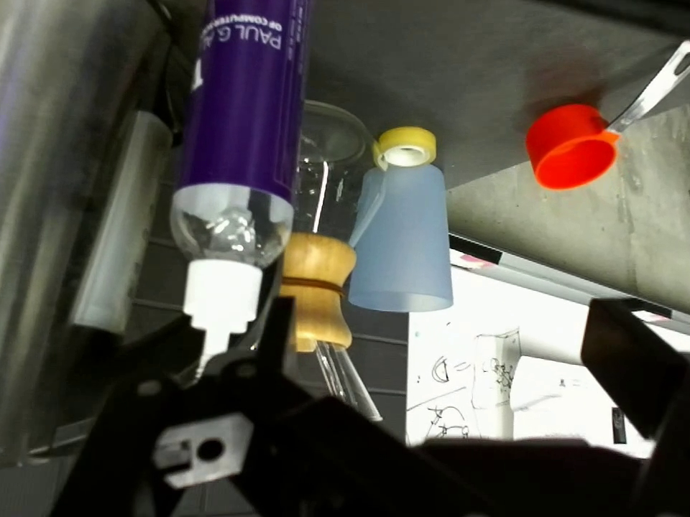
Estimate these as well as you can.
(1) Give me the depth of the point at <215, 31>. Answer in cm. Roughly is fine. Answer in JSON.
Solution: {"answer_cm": 21}
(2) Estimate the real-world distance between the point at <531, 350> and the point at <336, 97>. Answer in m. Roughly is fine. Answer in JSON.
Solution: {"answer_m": 0.65}
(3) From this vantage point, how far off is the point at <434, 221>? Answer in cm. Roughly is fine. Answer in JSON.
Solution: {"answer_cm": 43}
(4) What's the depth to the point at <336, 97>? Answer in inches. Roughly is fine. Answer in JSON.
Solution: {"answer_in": 14}
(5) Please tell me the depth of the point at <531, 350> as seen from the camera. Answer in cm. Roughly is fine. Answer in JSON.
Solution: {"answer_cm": 87}
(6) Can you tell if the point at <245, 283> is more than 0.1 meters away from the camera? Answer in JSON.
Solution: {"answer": true}
